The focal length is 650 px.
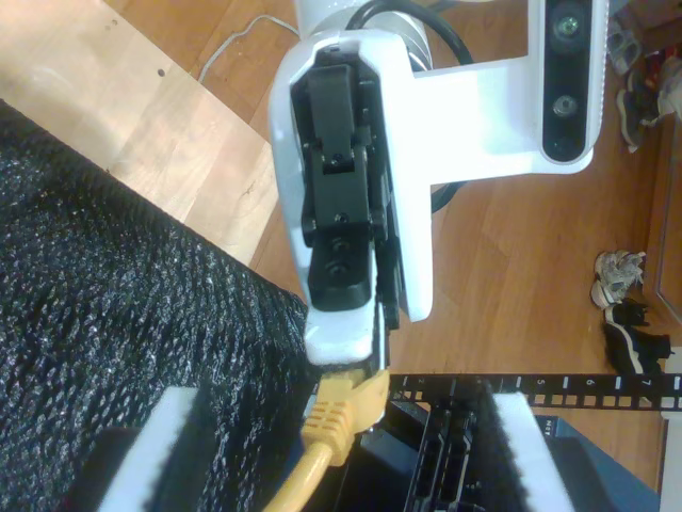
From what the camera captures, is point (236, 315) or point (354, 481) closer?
point (236, 315)

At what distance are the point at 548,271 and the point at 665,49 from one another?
2.181 m

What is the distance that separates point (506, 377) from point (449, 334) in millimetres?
1823

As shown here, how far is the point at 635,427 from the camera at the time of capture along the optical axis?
341.8cm

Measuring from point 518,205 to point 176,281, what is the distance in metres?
2.466

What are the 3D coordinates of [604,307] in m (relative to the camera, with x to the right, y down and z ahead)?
(1.268, 0.269, 3.237)

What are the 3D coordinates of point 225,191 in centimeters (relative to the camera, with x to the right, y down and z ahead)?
(-14.2, -7.1, 74.5)

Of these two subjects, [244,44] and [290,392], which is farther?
[244,44]

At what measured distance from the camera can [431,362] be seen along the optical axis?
231.6 cm

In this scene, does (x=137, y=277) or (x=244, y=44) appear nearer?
(x=137, y=277)

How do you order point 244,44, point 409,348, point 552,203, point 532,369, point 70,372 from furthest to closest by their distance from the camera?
point 552,203 > point 532,369 > point 409,348 > point 244,44 > point 70,372

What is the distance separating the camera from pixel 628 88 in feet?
12.688

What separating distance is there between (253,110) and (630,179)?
2558mm

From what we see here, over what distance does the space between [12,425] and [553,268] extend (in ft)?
9.172

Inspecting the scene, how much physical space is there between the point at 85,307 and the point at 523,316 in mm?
2477

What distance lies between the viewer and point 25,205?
47.3 centimetres

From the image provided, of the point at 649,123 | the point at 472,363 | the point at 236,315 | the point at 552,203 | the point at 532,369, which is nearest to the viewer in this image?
the point at 236,315

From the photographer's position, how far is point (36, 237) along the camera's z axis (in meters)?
0.476

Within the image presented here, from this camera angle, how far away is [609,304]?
323.2cm

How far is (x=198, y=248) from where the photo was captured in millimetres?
574

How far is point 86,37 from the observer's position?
65.0 centimetres

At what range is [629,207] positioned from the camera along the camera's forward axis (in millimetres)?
3640

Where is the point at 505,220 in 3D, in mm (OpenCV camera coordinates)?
(664, -141, 2752)
